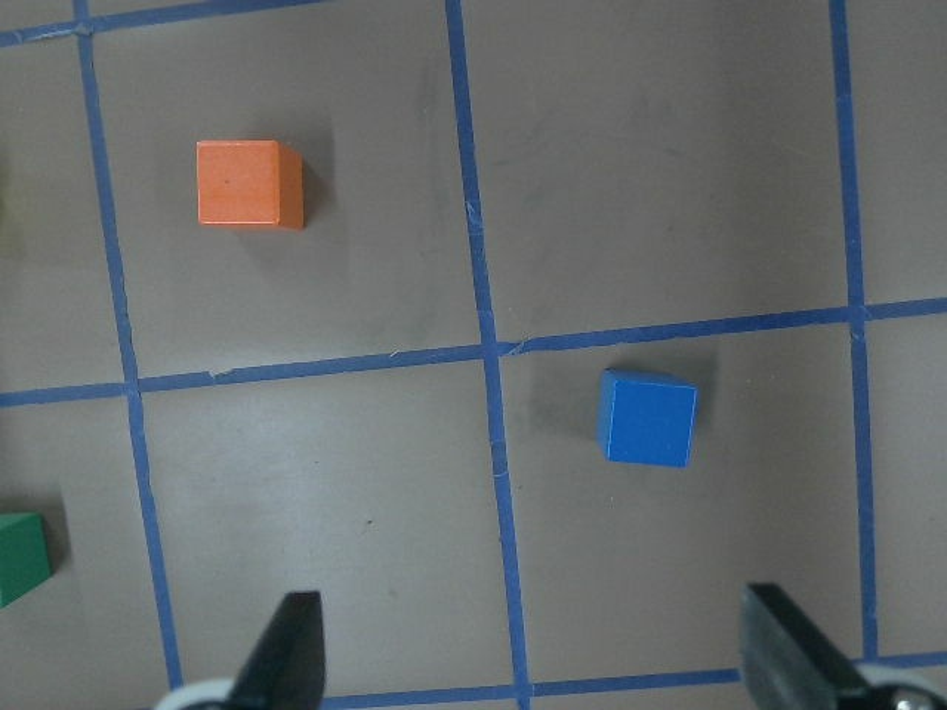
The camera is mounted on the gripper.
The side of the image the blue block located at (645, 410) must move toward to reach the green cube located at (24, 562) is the left.
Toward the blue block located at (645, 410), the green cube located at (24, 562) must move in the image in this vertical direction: up.
